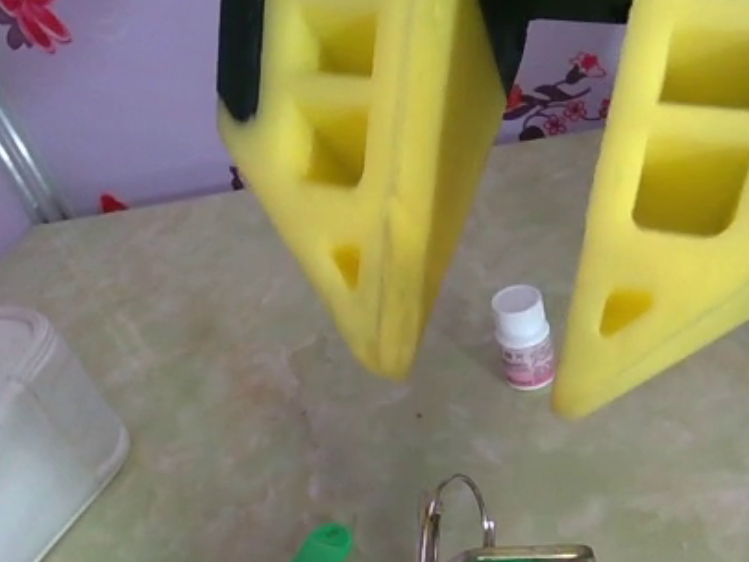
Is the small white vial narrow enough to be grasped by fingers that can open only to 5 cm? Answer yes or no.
yes
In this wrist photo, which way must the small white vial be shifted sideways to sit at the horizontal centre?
left
